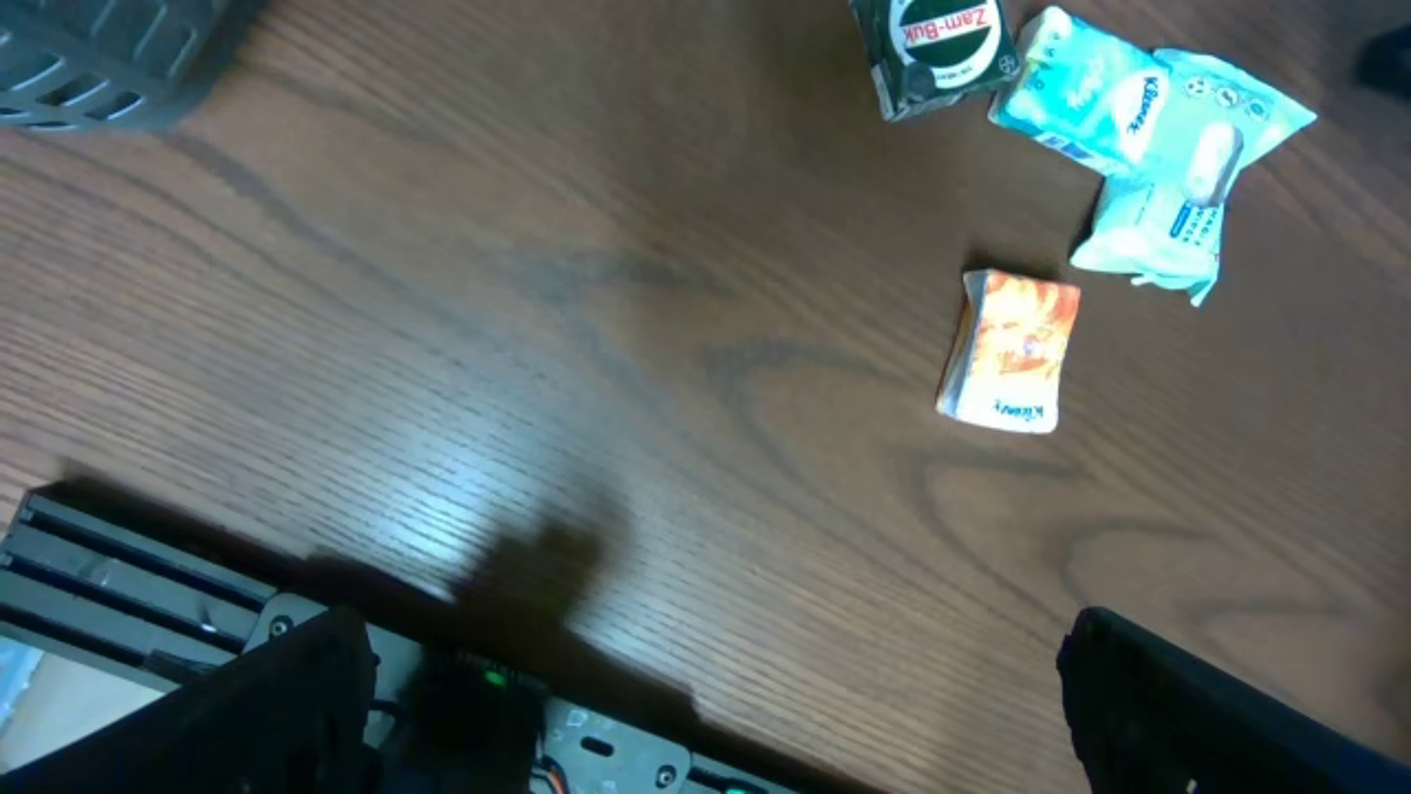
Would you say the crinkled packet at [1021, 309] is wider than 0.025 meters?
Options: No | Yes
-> Yes
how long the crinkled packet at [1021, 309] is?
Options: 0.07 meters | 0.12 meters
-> 0.07 meters
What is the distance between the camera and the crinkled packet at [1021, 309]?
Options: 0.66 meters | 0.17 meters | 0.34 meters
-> 0.34 meters
